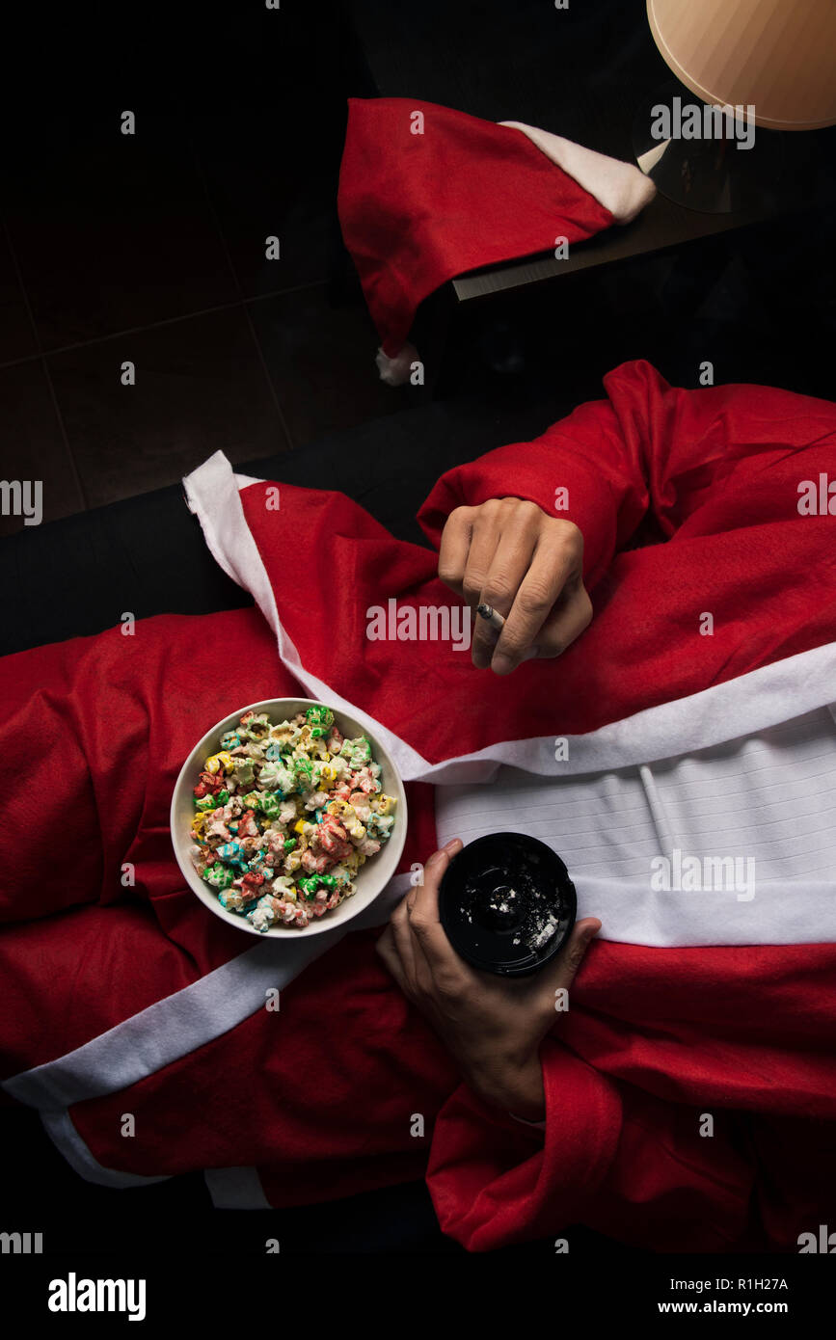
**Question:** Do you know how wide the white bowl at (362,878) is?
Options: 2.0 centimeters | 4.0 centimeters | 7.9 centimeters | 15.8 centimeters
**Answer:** 15.8 centimeters

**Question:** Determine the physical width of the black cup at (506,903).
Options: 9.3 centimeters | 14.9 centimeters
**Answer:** 9.3 centimeters

